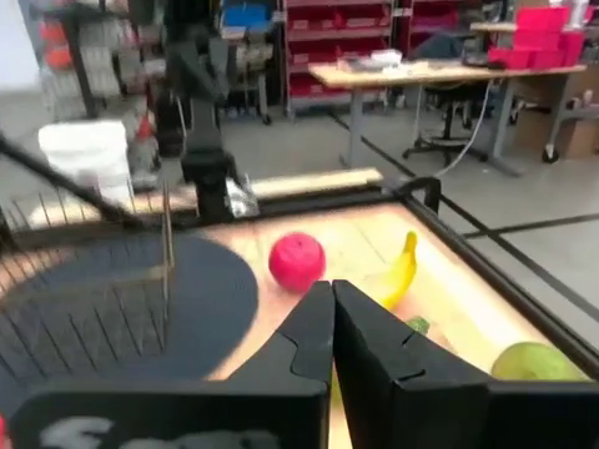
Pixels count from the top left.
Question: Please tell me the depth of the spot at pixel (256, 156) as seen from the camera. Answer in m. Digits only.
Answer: 3.273

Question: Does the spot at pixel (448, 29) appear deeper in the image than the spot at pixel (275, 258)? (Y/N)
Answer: Y.

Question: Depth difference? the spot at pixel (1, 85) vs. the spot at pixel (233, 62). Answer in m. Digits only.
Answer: 3.941

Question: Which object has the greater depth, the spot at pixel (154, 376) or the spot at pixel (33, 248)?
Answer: spot at pixel (33, 248)

